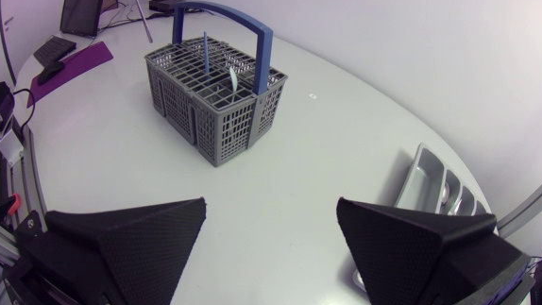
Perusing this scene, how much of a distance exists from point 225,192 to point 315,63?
548mm

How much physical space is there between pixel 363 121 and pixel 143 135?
19.51 inches

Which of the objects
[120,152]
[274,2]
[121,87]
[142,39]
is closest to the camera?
[120,152]

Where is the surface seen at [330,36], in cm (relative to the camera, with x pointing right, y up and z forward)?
(20.8, 41.0, 66.0)

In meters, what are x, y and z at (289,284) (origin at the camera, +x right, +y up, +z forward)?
(0.023, -0.172, 0.241)

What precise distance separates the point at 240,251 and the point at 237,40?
68.2 centimetres

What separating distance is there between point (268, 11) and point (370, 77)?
474 millimetres

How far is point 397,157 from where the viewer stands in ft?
1.460

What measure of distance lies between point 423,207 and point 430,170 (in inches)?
4.43

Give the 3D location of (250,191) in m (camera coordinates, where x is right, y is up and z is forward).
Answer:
(-0.031, -0.059, 0.322)

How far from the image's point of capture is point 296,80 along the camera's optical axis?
22.18 inches

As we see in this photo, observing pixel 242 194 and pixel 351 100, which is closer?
pixel 242 194

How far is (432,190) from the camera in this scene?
1.192ft

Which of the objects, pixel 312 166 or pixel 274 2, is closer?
pixel 312 166

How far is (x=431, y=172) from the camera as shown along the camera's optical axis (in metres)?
0.405

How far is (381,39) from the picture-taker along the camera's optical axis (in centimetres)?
55.6

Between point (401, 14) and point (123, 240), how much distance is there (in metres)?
0.754

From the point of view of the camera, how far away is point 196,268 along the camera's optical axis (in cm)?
23.2

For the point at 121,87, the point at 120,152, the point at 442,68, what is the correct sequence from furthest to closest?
the point at 442,68 > the point at 121,87 > the point at 120,152

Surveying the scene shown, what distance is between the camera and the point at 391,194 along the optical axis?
1.210ft

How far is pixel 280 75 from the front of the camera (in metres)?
0.329

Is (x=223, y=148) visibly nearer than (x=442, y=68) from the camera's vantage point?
Yes

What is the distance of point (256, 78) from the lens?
0.265 meters
